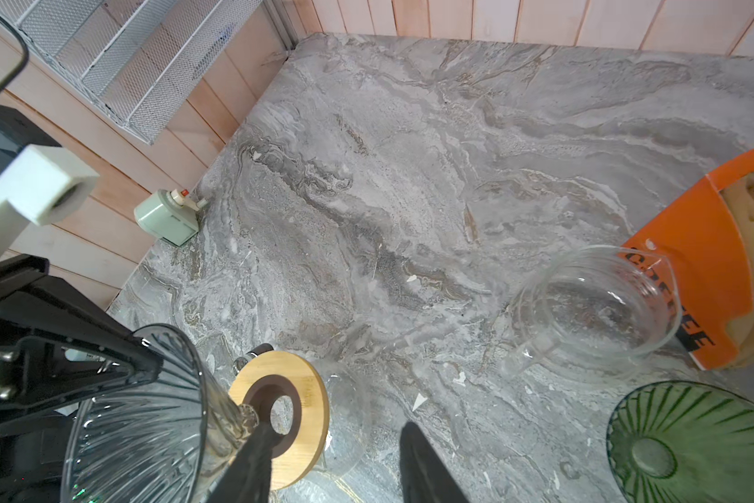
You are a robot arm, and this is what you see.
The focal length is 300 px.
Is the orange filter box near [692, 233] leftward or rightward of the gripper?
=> Right
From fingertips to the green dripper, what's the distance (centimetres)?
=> Around 32.0 cm
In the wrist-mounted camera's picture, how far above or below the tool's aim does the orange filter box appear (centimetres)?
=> Up: 0.8 cm
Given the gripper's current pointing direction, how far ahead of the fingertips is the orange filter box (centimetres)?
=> Around 14.4 cm
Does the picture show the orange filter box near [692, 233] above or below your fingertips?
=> Above
